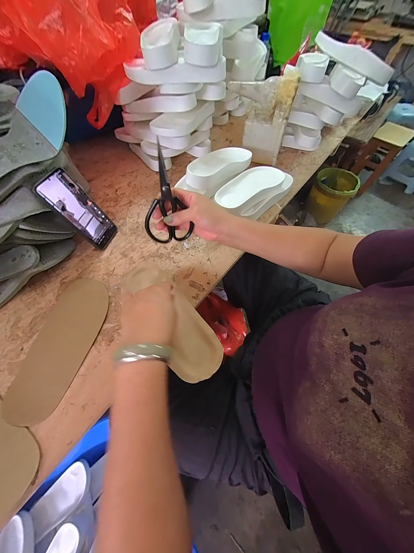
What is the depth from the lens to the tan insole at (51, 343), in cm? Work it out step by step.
Edge pixels: (97, 280), (17, 426)
Actual size across the view ≈ 30.4 cm
Size in pixels = √((97 − 17)² + (426 − 280)²) = 166 px
Focal length ≈ 190 px
Depth = focal length × actual size ÷ size in pixels = 190 × 30.4 ÷ 166 = 34.8 cm
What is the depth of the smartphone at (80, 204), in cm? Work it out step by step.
Edge pixels: (45, 177), (109, 243)
Actual size across the view ≈ 19.7 cm
Size in pixels = √((109 − 45)² + (243 − 177)²) = 92 px
Depth = focal length × actual size ÷ size in pixels = 190 × 19.7 ÷ 92 = 40.7 cm
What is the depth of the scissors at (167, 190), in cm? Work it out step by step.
Edge pixels: (156, 140), (193, 230)
Actual size across the view ≈ 16.6 cm
Size in pixels = √((193 − 156)² + (230 − 140)²) = 97 px
Depth = focal length × actual size ÷ size in pixels = 190 × 16.6 ÷ 97 = 32.5 cm
